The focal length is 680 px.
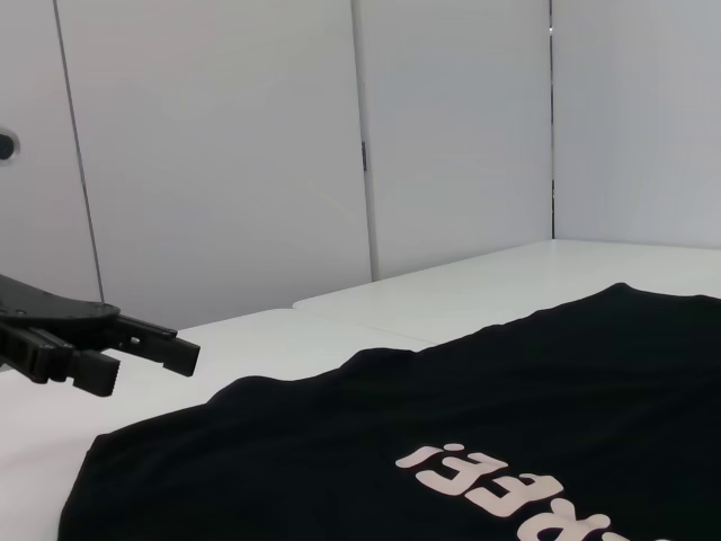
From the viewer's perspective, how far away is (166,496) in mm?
416

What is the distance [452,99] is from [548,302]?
0.42m

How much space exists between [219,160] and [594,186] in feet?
2.15

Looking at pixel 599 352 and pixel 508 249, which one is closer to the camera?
pixel 599 352

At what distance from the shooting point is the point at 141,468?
0.45 m

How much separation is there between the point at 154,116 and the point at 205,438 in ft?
1.59

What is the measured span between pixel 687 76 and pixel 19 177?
91.7 centimetres

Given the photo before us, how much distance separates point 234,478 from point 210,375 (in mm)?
233

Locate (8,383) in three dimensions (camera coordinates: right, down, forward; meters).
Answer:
(-0.356, 0.110, 0.683)

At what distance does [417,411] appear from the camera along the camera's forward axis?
0.52 metres

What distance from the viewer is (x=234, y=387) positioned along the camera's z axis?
0.59 metres

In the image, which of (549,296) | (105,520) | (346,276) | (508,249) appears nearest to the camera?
(105,520)

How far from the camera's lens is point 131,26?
2.635ft

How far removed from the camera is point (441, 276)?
1041 millimetres

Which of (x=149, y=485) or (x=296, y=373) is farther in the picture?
(x=296, y=373)

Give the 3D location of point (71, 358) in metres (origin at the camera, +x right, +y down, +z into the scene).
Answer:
(-0.163, 0.048, 0.379)

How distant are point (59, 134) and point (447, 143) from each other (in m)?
0.58

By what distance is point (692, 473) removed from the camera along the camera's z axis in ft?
1.31

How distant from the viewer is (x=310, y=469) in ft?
1.44

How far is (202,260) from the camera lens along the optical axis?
897 millimetres

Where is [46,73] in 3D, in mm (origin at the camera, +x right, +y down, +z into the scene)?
(-354, -219, 761)

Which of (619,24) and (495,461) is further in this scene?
(619,24)

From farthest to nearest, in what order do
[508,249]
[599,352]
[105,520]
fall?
[508,249]
[599,352]
[105,520]
